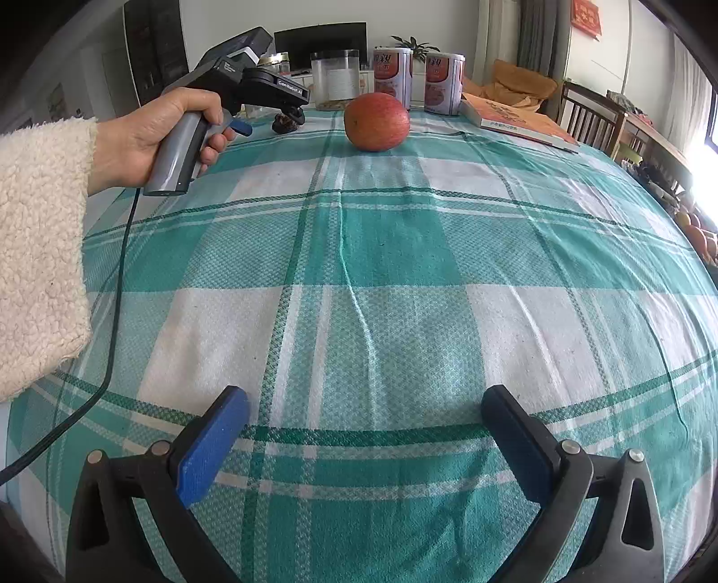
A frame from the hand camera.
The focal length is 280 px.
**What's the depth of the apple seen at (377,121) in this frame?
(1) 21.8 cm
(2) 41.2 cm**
(1) 21.8 cm

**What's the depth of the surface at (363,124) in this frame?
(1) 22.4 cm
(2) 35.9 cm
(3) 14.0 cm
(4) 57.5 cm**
(1) 22.4 cm

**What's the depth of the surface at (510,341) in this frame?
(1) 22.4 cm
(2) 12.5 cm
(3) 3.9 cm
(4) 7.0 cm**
(2) 12.5 cm

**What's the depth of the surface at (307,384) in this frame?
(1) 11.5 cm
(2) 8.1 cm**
(1) 11.5 cm

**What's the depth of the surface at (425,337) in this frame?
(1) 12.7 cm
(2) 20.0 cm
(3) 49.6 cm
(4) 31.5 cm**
(1) 12.7 cm

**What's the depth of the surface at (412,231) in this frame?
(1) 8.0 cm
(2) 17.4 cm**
(2) 17.4 cm

